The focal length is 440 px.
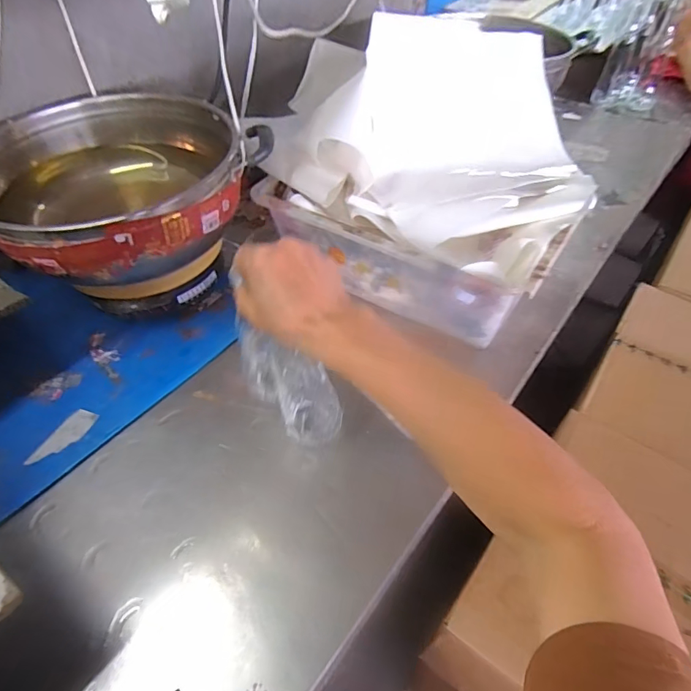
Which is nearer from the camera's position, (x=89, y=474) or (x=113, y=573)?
(x=113, y=573)

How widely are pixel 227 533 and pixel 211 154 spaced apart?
0.517 m

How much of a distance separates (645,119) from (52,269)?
1406 millimetres

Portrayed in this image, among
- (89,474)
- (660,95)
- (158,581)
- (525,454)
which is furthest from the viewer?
(660,95)

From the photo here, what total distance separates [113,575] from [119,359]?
0.299m

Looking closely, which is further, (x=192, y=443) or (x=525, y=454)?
(x=192, y=443)

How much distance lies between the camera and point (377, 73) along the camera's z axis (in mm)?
619

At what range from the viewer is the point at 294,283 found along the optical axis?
1.100 feet

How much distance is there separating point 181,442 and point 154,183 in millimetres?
437

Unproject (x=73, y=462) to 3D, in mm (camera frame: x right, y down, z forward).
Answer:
(-310, 138, 509)

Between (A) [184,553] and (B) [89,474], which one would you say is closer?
(A) [184,553]

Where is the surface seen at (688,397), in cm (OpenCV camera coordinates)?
(54.6, 8.7, 67.3)

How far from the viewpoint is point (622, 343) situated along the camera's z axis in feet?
2.420

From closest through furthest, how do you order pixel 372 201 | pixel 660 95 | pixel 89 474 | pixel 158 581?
pixel 158 581
pixel 89 474
pixel 372 201
pixel 660 95

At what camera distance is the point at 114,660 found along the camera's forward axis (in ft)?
1.233

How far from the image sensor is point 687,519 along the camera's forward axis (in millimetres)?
524

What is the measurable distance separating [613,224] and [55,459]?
3.188ft

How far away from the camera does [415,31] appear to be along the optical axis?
0.631 metres

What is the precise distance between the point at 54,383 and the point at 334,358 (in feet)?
1.569

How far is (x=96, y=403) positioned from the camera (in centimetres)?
57.6

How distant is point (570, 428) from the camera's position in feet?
2.026

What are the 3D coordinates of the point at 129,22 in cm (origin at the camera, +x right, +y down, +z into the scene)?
(-33.3, -49.2, 78.4)

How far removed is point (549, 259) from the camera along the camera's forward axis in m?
0.565
